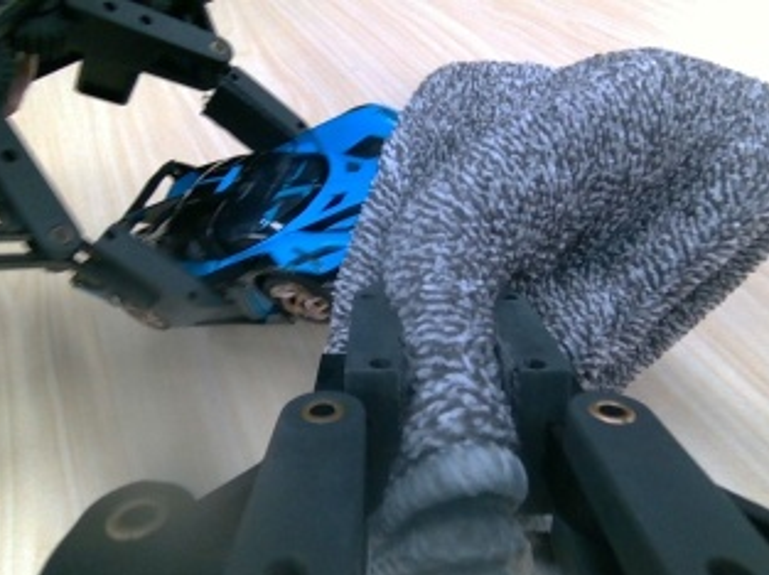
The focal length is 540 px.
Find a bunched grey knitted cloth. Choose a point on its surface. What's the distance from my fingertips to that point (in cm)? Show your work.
Where the fingertips would meet: pixel (429, 325), depth ≈ 11.2 cm
Bunched grey knitted cloth: pixel (590, 185), depth ≈ 9.8 cm
Ahead = object depth - fingertip depth = 9.8 - 11.2 = -1.4 cm
Right of the fingertips ≈ 2.9 cm
Down from the fingertips ≈ -2.7 cm
Straight-line distance = sqrt(ahead^2 + right^2 + down^2) = sqrt((-1.4)^2 + 2.9^2 + (-2.7)^2) = 4.2 cm
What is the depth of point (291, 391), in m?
0.213
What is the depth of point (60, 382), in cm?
23.9
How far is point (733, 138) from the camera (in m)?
0.098
